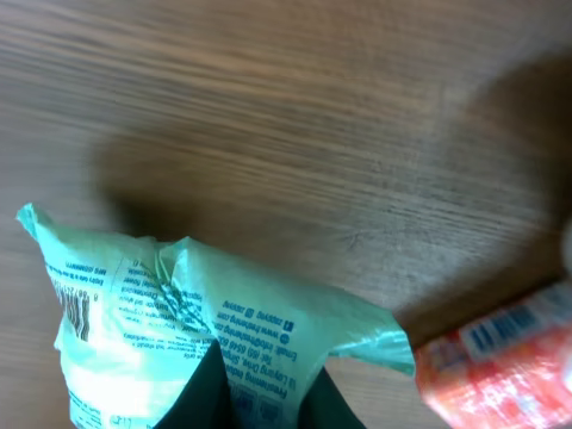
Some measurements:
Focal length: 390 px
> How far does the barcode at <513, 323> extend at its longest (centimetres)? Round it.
~3 cm
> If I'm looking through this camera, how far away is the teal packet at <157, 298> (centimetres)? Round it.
~10 cm
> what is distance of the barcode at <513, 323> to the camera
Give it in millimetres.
~154 mm
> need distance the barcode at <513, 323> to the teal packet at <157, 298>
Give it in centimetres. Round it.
~14 cm
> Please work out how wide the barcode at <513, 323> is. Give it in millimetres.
~13 mm
